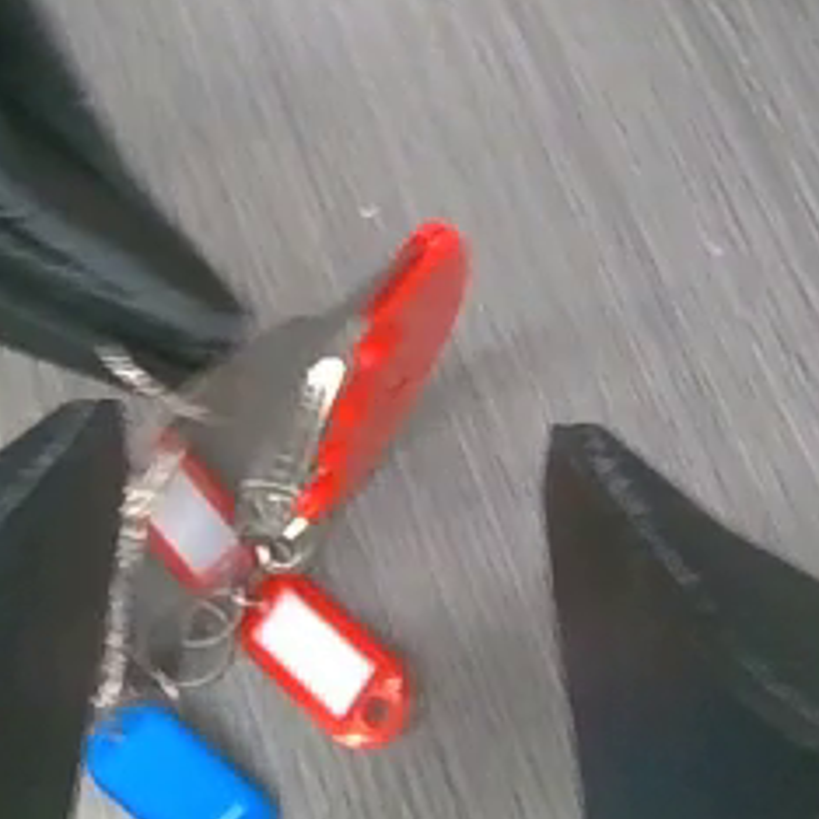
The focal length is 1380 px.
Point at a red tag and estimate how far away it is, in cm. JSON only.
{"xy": [302, 638], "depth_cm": 29.2}
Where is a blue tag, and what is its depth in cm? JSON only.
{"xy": [155, 768], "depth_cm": 29.5}
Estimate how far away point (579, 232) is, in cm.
33.6
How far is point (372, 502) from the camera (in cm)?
32.3
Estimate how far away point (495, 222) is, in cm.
33.9
